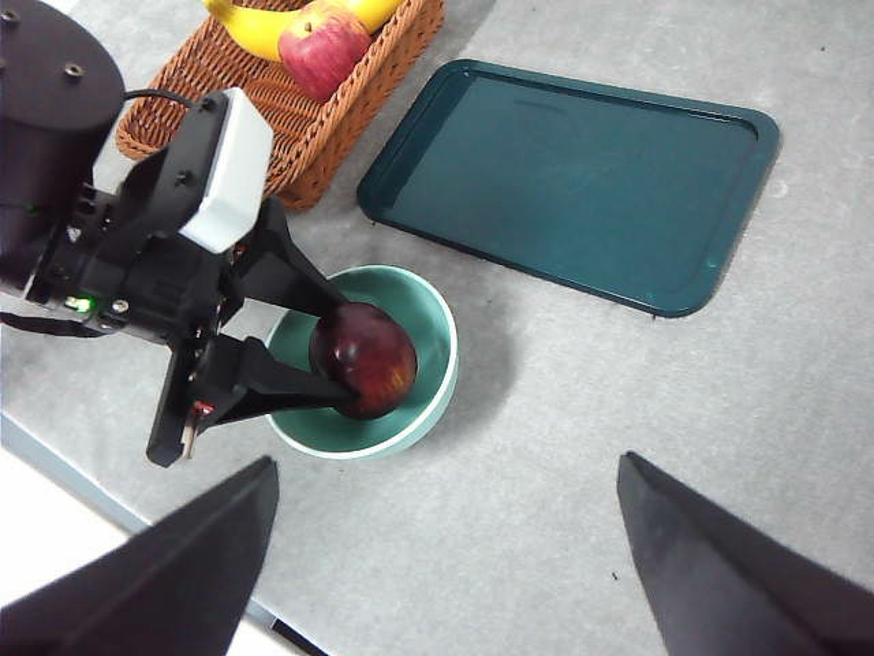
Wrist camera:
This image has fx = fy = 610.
<question>From the camera's own point of view, is the dark green tray at (611, 192) toward its left or right?</question>
<answer>right</answer>
<question>If the dark green tray at (611, 192) were shoved to the left across the picture, would it head toward the edge or the middle?</question>
<answer>the middle</answer>
